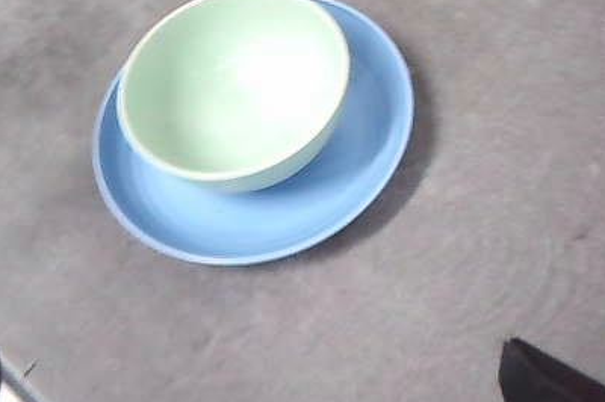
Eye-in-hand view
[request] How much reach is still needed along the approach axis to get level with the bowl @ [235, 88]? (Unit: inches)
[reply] approximately 13.2 inches
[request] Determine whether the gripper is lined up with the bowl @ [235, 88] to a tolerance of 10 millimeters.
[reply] no
